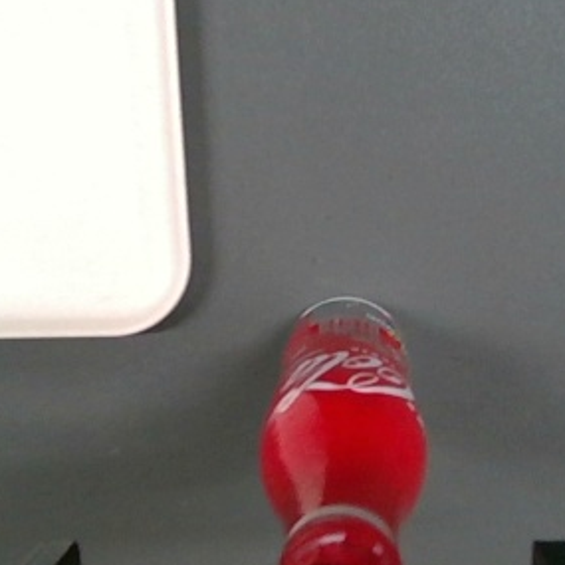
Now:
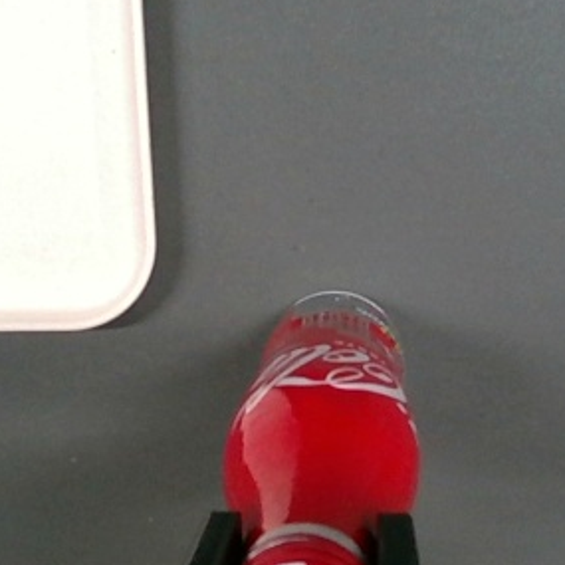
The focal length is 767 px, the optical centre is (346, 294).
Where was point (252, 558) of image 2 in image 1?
[298, 532]
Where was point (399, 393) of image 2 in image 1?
[408, 392]
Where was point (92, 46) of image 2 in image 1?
[131, 83]
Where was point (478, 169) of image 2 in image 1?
[477, 189]
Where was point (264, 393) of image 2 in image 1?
[295, 396]
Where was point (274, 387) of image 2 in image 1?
[304, 391]
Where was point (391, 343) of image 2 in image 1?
[397, 345]
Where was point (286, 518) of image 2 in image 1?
[322, 501]
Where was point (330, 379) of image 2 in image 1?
[351, 384]
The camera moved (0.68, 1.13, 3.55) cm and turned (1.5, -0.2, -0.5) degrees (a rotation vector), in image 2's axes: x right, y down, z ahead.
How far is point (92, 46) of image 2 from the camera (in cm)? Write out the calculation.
Same point in image 1: (131, 83)
Lens distortion: small
Without the rotation = (131, 83) rotated by (-1.5, 0.2, 0.5) degrees = (137, 103)
Disparity in y = 103 − 46 = 57 px
Pixels from centre = 103 − 294 = -191 px
Depth = (focal length × move down − pixels from centre × move ahead) ÷ disparity = (767 × 1.13 − (-191) × 3.55) ÷ 57 = (866.71 − (-678.05)) ÷ 57 = 1544.76 ÷ 57 = 27.1 cm
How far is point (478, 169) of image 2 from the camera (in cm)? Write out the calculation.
Same point in image 1: (477, 189)
Lens distortion: small
Without the rotation = (477, 189) rotated by (-1.5, 0.2, 0.5) degrees = (480, 210)
Disparity in y = 210 − 169 = 41 px
Pixels from centre = 210 − 294 = -84 px
Depth = (focal length × move down − pixels from centre × move ahead) ÷ disparity = (767 × 1.13 − (-84) × 3.55) ÷ 41 = (866.71 − (-298.2)) ÷ 41 = 1164.91 ÷ 41 = 28.4 cm
